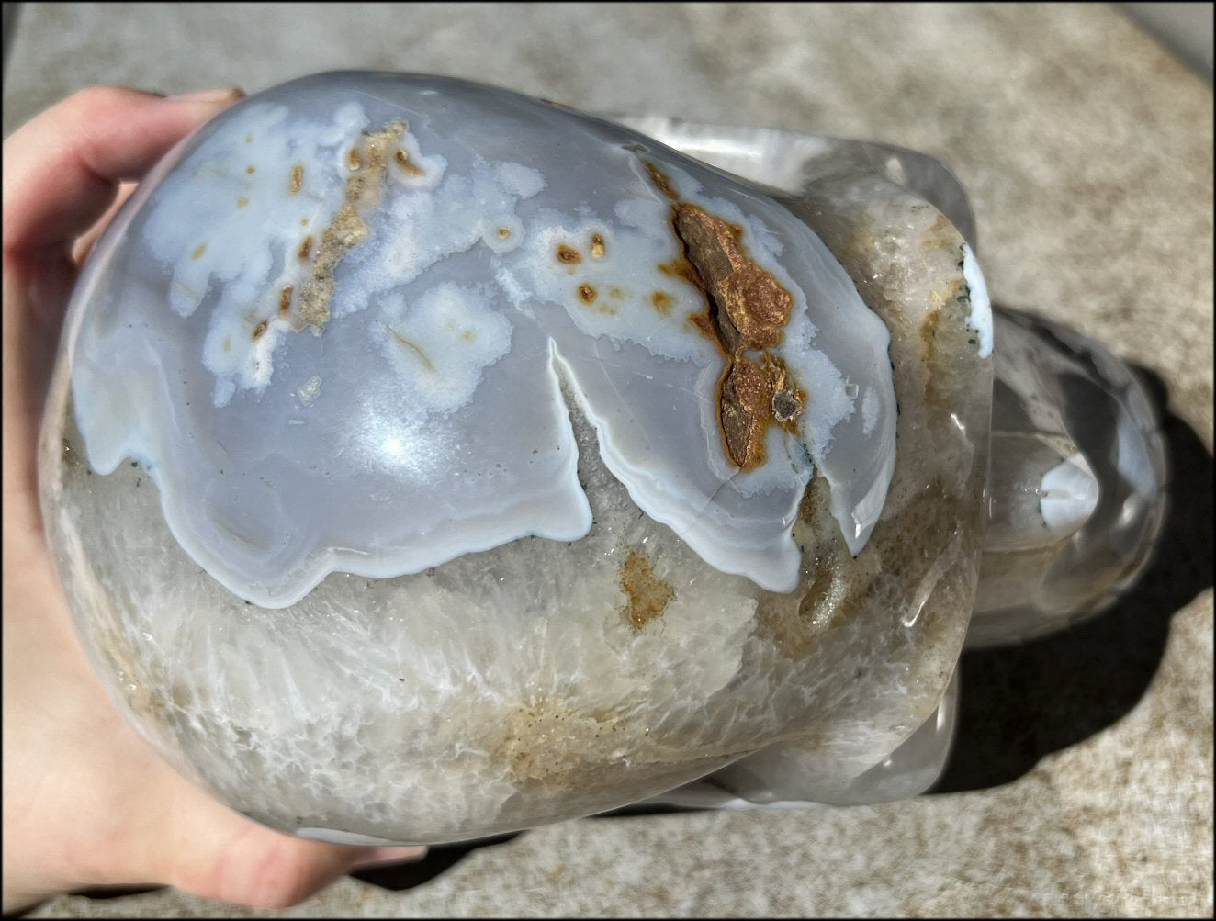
### between pixel (x=962, y=418) and the crystal skull at (x=543, y=465) which is further from camera
pixel (x=962, y=418)

### Depth estimate for the orange-brown iron inclusion at (x=737, y=326), please. Use centimetres.
roughly 23.1 centimeters

### depth from camera for pixel (x=940, y=612)
Use centimetres.
roughly 25.7 centimeters

### How much is the distance from the crystal skull at (x=543, y=465) to the orange-brown iron inclusion at (x=737, y=326), in centimetres?
roughly 3.5 centimeters

### What distance separates pixel (x=644, y=739) from the camera, in centimetres?
roughly 23.6 centimeters

### In this picture, how far from the camera is pixel (x=332, y=217), in centimetres?
roughly 22.6 centimeters

### Determine the distance from pixel (x=332, y=217) to pixel (x=940, y=612). Use centimetres.
roughly 11.2 centimeters

### Distance between pixel (x=962, y=418) and pixel (x=644, y=739) please
Use centimetres.
roughly 7.1 centimeters

